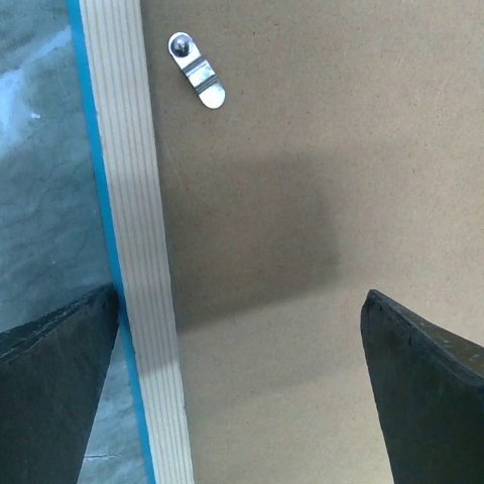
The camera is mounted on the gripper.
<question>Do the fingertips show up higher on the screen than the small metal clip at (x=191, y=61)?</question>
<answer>no</answer>
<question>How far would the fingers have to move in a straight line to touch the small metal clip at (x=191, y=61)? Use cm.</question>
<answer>8 centimeters</answer>
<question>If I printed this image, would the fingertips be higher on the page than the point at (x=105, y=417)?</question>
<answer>yes</answer>
